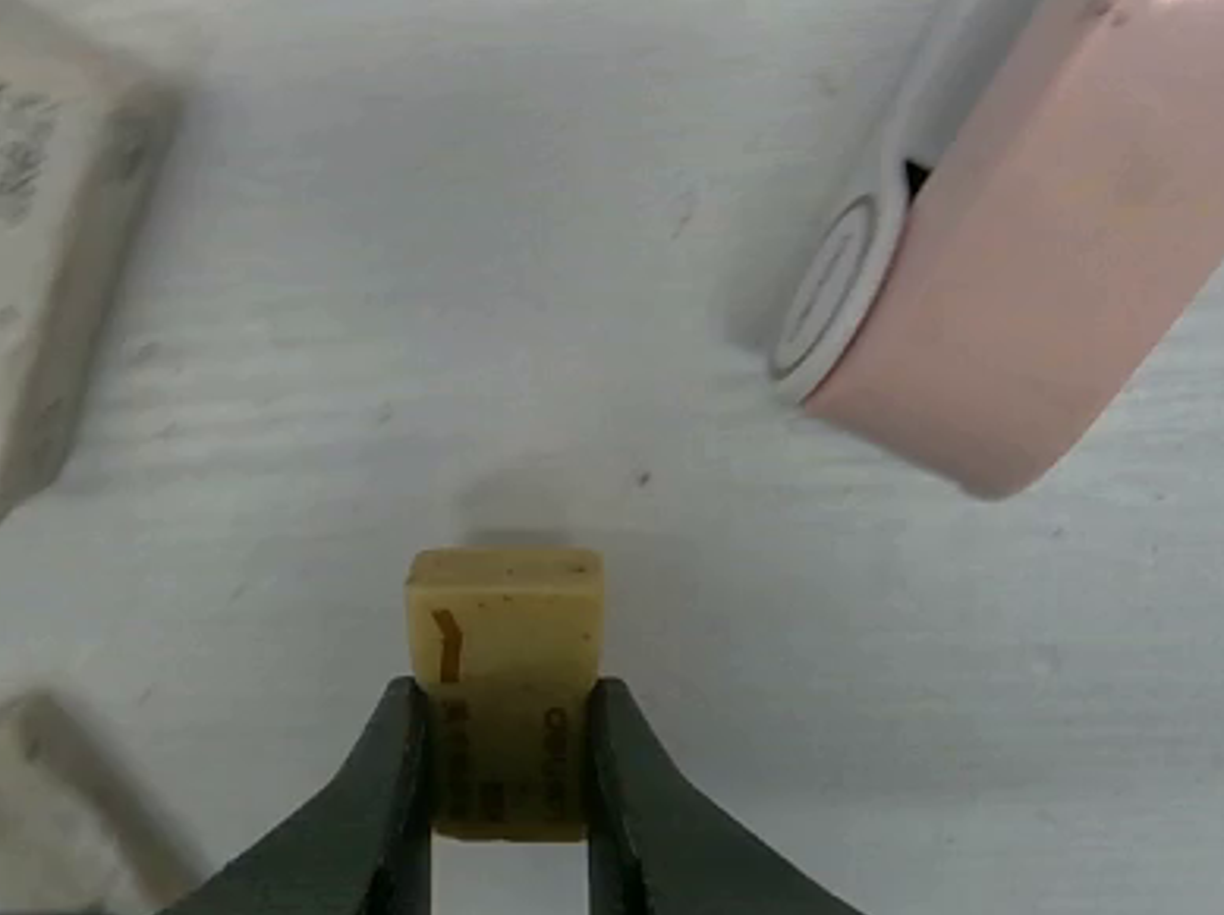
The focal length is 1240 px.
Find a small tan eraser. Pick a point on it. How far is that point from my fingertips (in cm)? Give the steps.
Where the fingertips would meet: pixel (516, 687), depth: about 14.9 cm
Small tan eraser: pixel (505, 683), depth: about 14.0 cm
Ahead = object depth - fingertip depth = 14.0 - 14.9 = -0.9 cm
Right of the fingertips: about -0.1 cm
Down from the fingertips: about -0.1 cm
Total distance = sqrt(ahead^2 + right^2 + down^2) = sqrt((-0.9)^2 + (-0.1)^2 + (-0.1)^2) = 0.9 cm
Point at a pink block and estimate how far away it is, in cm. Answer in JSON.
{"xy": [1134, 127], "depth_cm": 9.9}
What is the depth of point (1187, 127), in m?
0.099
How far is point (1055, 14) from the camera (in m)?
0.103
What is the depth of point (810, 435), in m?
0.148
